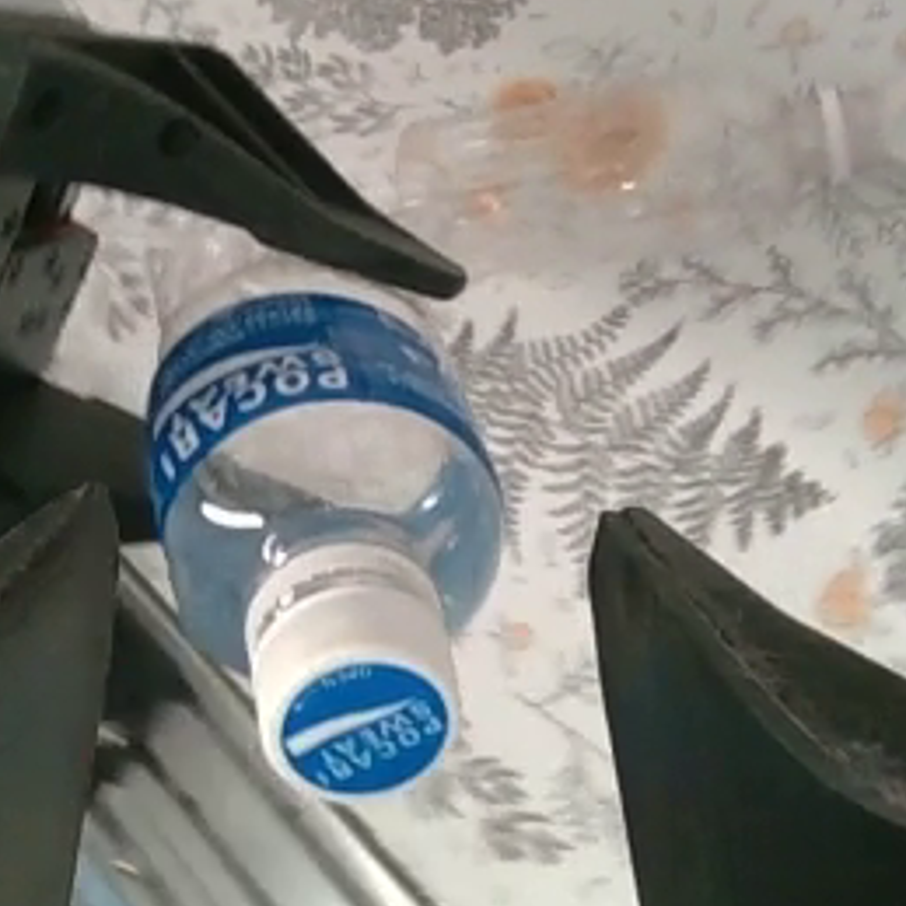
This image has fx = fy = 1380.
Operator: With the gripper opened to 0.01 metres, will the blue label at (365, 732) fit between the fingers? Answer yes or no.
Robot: No
